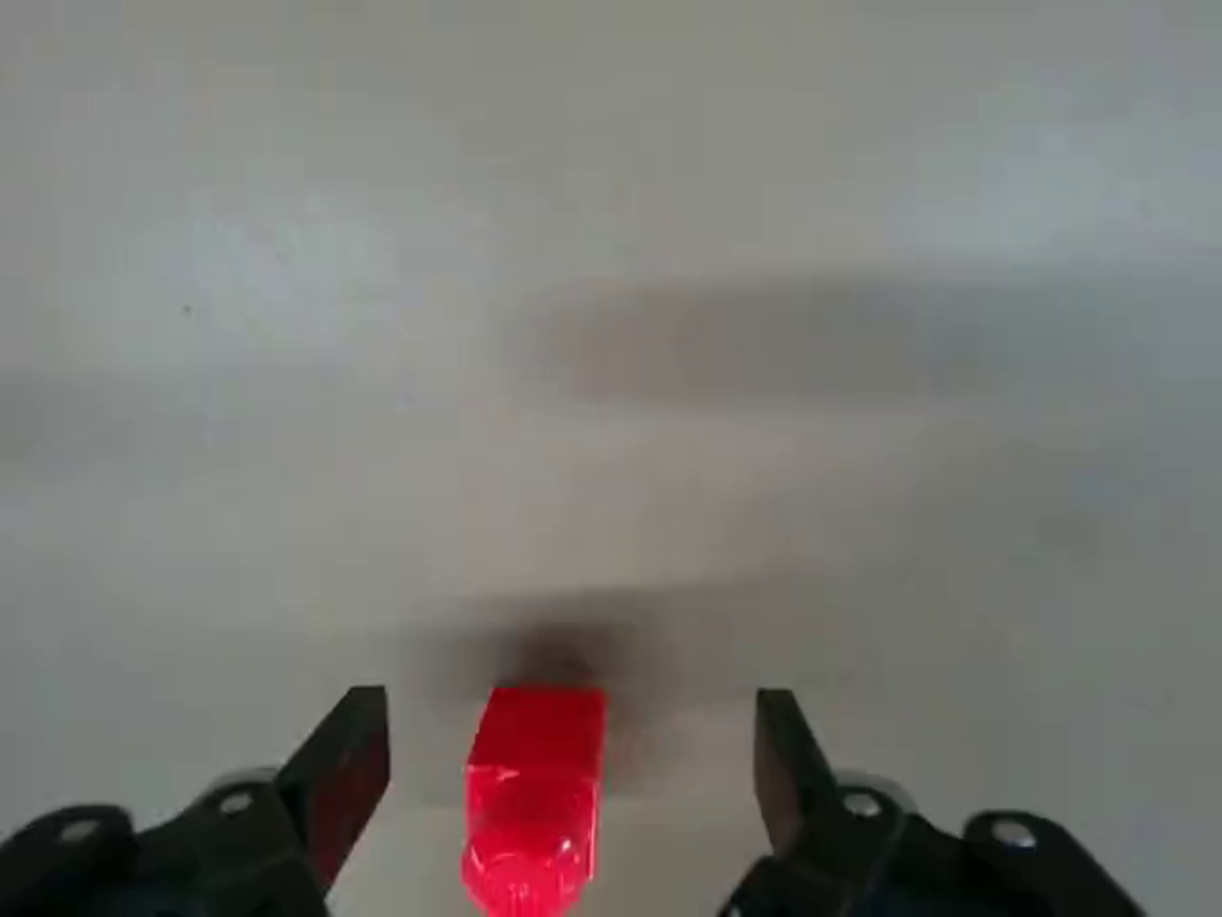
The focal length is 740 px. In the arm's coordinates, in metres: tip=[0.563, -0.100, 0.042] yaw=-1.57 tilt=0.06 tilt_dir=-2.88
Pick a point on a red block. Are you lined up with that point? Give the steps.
Red block: pixel (539, 791)
Going straight down, the gripper lands at: (582, 640)
Gap right in the picture ≈ -0.008 m
Gap up in the picture ≈ -0.019 m
Picture right, in the arm's axes = (cos(yaw), sin(yaw)) = (cos(-1.57), sin(-1.57)) = (0.001, -1.000)
Picture up, in the arm's axes = (-sin(yaw), cos(yaw)) = (1.000, 0.001)
Move = gap right · picture right + gap up · picture up = -0.008 · (0.001, -1.000) + (-0.019) · (1.000, 0.001) = (-0.019, 0.008) m
Target = tip + move = (0.563, -0.100) + (-0.019, 0.008) = (0.544, -0.092) m
Distance to move = √((-0.019)² + 0.008²) = 0.021 m
Lined up (within 0.02 m)? 0.021 ≥ 0.02, so no
